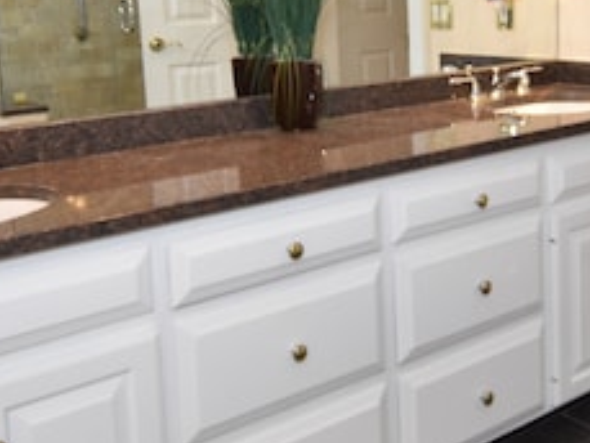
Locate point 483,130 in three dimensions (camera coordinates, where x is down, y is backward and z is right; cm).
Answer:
(-21, -199, 44)

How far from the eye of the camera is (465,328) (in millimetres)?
1906

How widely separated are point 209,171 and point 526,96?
4.16ft

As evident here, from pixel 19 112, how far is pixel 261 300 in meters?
0.68

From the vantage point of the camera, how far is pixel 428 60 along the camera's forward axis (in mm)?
2575

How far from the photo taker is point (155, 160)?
185 cm

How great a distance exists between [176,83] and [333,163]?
561mm

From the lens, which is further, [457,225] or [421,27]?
[421,27]

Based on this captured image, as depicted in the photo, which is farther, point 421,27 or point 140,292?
point 421,27

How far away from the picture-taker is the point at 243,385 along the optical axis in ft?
5.26

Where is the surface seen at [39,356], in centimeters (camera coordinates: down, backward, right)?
(20, -141, -38)

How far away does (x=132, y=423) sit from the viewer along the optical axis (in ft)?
4.93

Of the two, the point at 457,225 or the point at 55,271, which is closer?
the point at 55,271

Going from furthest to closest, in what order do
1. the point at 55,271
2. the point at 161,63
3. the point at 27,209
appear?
the point at 161,63 → the point at 27,209 → the point at 55,271

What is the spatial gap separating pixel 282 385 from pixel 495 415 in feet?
2.03

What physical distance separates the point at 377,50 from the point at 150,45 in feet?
2.32

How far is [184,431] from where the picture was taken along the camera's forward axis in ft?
5.13

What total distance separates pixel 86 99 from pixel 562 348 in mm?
1260

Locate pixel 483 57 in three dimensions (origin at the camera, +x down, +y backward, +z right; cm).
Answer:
(-52, -269, 60)

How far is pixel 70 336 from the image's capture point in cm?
143

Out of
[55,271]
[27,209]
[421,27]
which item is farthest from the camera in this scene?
[421,27]

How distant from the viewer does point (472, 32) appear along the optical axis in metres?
2.67

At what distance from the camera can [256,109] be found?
84.8 inches
